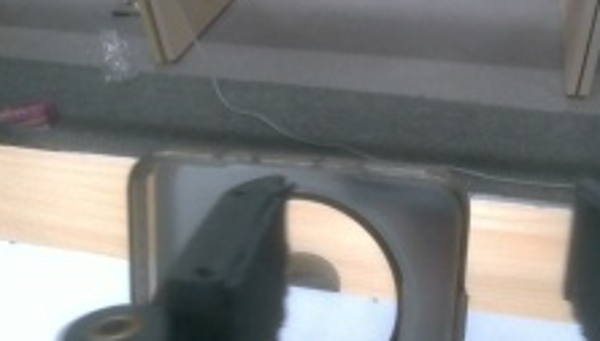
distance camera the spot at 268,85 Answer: about 169 cm
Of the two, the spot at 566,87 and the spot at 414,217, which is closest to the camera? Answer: the spot at 414,217
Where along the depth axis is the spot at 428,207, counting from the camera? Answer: about 13 cm
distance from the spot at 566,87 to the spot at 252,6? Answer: about 110 cm
